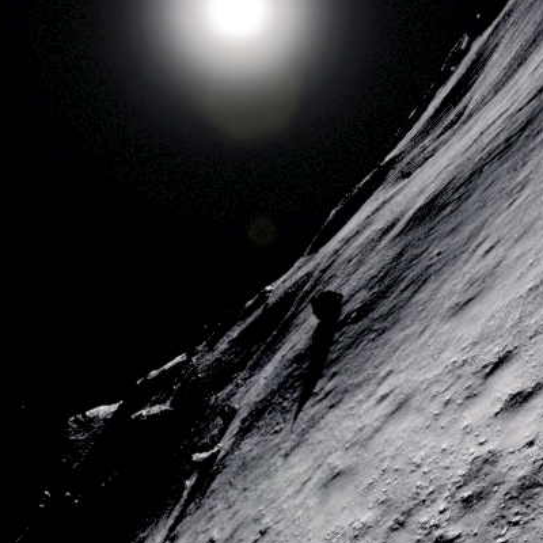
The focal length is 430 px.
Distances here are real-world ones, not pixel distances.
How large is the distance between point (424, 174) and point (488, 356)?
85.3 ft

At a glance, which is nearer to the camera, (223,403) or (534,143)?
(534,143)

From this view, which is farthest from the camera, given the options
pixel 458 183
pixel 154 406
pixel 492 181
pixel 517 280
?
pixel 154 406

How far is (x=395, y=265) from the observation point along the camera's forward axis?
54.9 ft

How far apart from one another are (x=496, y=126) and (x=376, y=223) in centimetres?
977

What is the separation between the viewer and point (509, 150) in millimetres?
14514

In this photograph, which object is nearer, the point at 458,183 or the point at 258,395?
the point at 458,183

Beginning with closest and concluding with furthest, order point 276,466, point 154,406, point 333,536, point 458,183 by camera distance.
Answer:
1. point 333,536
2. point 276,466
3. point 458,183
4. point 154,406

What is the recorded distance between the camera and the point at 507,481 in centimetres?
379

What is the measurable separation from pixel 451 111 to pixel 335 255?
94.3 ft

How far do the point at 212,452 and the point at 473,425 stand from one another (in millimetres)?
18669

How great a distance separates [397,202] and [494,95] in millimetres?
10614

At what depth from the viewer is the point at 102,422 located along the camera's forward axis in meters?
62.4

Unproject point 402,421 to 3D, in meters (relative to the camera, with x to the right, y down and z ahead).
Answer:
(2.07, 2.38, 6.78)

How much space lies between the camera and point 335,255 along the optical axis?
33287 mm

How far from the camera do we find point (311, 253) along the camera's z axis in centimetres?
6082

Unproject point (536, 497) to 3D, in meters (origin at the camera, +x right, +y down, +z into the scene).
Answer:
(2.08, 1.78, 3.35)

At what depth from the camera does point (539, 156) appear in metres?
11.5

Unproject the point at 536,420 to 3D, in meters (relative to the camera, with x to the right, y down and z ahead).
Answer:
(2.53, 1.42, 4.10)

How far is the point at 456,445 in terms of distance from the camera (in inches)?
194

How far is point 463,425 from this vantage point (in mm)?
5145

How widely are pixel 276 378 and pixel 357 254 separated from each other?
9.07 meters

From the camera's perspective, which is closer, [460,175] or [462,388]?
[462,388]
